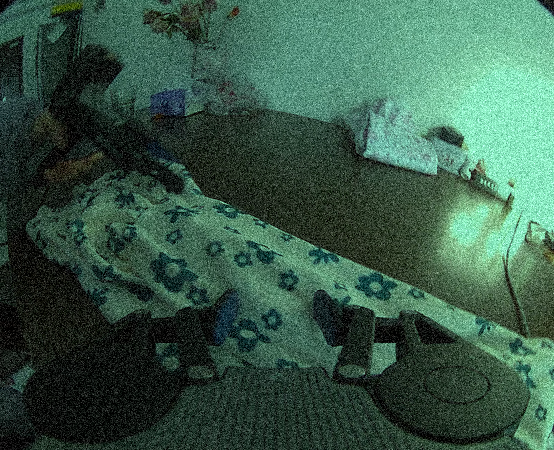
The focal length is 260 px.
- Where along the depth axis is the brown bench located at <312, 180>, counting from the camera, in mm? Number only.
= 357
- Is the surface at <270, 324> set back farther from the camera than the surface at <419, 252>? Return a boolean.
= false
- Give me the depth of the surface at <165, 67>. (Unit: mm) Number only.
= 886
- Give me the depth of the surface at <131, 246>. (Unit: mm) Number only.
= 168
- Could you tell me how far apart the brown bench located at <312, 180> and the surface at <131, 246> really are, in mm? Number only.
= 259
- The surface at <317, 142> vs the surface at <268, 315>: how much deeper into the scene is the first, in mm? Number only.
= 376
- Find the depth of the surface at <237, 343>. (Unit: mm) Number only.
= 131
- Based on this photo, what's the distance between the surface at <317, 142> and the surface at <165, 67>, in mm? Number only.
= 883
